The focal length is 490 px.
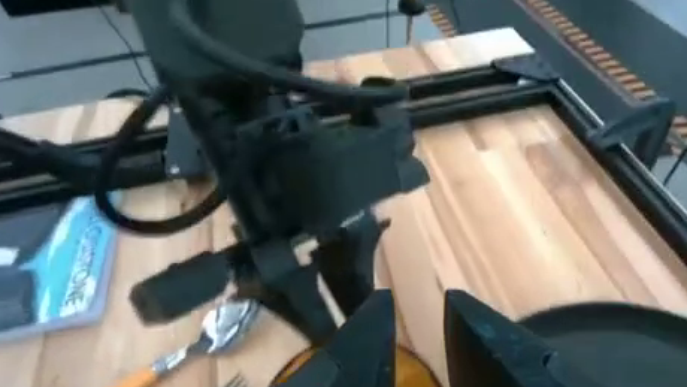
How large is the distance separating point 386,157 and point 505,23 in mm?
2467

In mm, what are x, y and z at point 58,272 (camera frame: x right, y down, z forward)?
(-247, 70, 435)

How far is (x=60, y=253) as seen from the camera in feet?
1.487

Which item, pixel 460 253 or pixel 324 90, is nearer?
pixel 324 90

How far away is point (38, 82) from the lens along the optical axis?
2.373 metres

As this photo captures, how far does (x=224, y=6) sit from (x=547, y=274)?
1.066ft

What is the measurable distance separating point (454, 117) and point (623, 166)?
0.183 meters

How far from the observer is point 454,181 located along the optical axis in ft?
1.581

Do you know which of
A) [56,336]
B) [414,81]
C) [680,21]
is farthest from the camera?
[680,21]

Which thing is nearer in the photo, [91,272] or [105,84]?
[91,272]

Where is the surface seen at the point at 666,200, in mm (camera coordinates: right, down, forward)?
(292, 6, 416)

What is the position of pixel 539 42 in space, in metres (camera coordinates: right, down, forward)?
(0.927, -0.708, 2.258)

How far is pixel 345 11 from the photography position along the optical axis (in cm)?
263.4

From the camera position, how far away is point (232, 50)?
0.634 ft

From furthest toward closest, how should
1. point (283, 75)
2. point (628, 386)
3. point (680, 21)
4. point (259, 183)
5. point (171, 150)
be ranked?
point (680, 21) > point (171, 150) > point (628, 386) > point (259, 183) > point (283, 75)

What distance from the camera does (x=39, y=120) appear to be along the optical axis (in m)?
0.627

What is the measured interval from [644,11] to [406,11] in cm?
193.9

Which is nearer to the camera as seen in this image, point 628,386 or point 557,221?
point 628,386

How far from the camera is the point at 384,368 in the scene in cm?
7.4

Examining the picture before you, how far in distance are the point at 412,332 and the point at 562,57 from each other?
7.003 ft

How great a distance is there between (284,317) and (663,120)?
0.440 meters

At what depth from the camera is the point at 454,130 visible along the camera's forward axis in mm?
538

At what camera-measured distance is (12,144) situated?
1.534 ft
